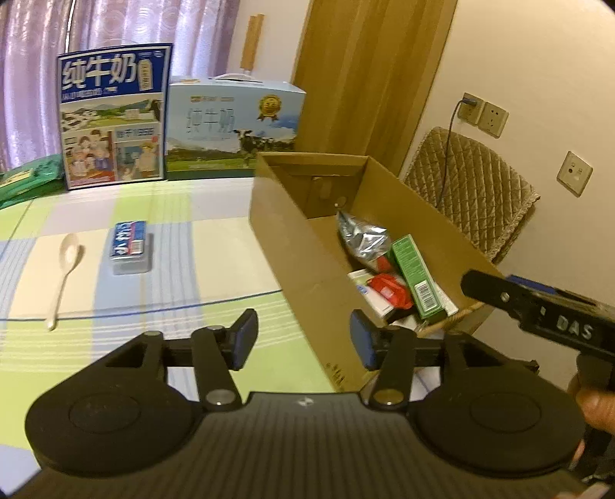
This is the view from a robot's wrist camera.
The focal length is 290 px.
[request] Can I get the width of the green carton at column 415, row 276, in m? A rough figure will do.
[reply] 0.03 metres
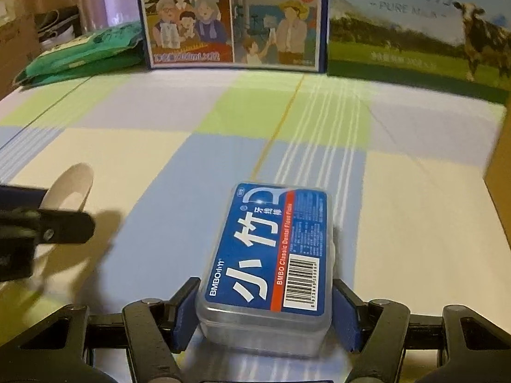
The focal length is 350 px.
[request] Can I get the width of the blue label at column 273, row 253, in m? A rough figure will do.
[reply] 0.04 metres
